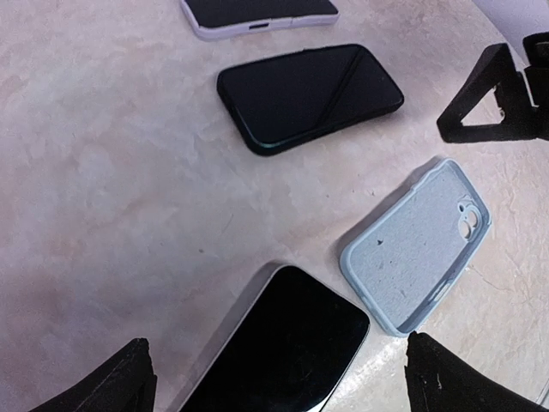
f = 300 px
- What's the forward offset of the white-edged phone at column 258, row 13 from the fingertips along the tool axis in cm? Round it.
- 22 centimeters
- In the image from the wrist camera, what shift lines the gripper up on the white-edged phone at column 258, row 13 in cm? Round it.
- left: 2 centimeters, up: 14 centimeters
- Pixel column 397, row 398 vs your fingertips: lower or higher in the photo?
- lower
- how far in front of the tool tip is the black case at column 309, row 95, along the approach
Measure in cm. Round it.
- 16 centimeters
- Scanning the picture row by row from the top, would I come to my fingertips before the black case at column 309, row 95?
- no
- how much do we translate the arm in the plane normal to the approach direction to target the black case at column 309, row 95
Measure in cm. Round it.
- right: 2 centimeters, up: 7 centimeters
